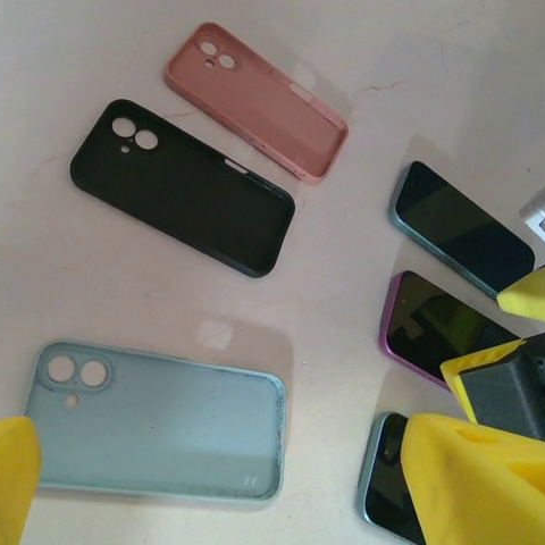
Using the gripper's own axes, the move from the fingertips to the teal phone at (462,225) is 210 mm right, 57 mm down and 293 mm forward.
